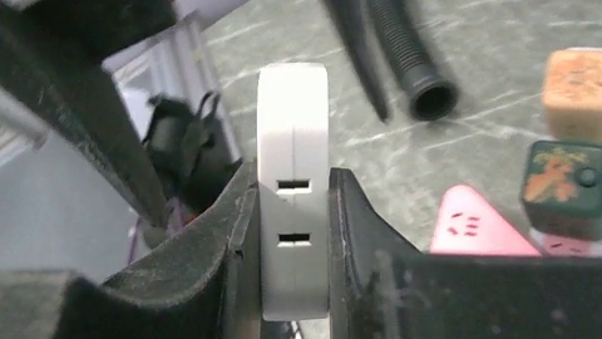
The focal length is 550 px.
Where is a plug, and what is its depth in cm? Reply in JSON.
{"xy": [295, 168], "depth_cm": 12.5}
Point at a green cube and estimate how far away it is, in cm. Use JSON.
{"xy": [565, 175], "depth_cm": 39.4}
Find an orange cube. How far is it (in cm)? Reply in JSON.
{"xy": [585, 91], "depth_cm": 41.8}
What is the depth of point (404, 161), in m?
0.556
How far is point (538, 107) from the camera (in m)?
0.524
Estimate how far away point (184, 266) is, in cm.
8.0
